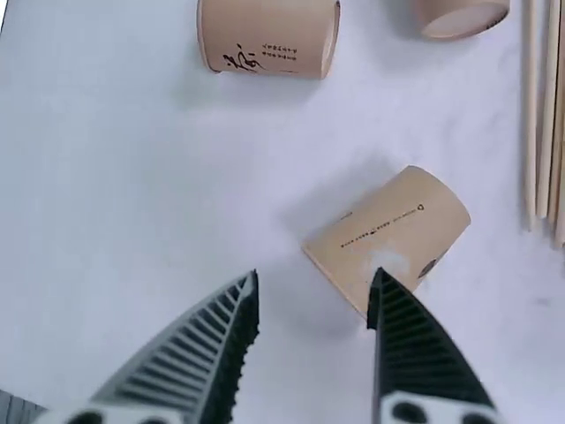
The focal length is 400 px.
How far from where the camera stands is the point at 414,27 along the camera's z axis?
294 millimetres

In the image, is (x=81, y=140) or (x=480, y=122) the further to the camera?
(x=81, y=140)

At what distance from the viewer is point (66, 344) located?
353mm

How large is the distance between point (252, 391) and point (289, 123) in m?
0.208

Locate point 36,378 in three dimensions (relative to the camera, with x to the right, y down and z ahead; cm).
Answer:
(-22.2, 14.9, 35.9)

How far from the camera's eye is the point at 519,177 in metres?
0.264

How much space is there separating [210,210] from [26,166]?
0.202m

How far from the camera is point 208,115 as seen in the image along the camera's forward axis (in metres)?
0.335

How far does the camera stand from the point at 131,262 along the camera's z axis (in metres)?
0.343

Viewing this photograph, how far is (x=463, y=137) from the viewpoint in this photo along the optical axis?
0.276 meters

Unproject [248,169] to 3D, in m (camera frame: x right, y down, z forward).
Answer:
(-0.028, -0.035, 0.320)

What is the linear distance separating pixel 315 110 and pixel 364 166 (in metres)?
0.059

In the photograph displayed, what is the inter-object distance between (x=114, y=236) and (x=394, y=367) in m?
0.315

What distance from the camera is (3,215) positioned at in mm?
387

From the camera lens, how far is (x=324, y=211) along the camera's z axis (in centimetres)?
29.9

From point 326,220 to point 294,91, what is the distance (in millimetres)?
106

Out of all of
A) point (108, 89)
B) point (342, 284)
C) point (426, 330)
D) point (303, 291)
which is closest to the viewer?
point (426, 330)

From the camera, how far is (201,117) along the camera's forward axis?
0.337 metres

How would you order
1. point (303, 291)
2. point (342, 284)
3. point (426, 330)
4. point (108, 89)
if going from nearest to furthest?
point (426, 330) < point (342, 284) < point (303, 291) < point (108, 89)

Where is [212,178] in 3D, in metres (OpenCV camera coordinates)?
(-0.059, -0.028, 0.328)

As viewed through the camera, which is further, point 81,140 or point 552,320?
point 81,140

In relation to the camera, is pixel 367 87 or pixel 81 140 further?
pixel 81 140

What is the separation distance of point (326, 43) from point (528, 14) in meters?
0.140
